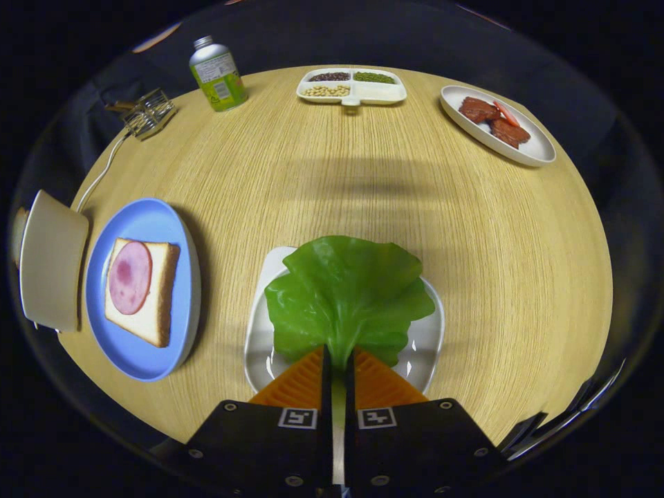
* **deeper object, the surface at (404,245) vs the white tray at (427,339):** The surface at (404,245)
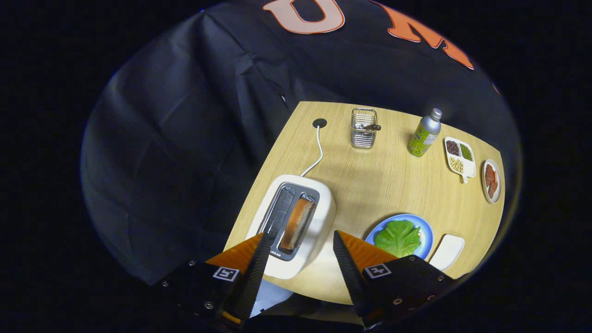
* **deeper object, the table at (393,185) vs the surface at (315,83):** The surface at (315,83)
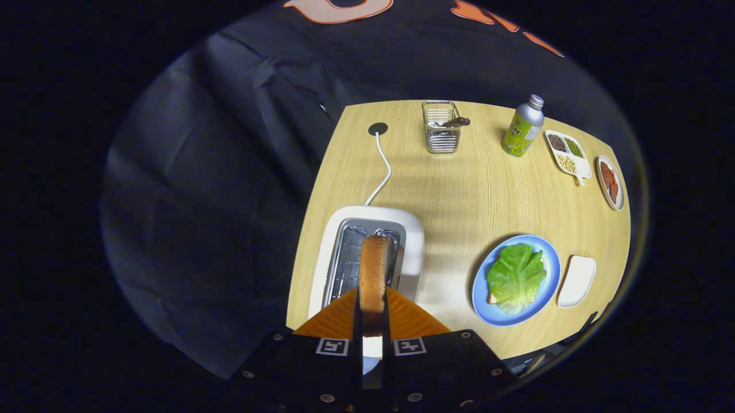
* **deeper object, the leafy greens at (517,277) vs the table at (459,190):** The table
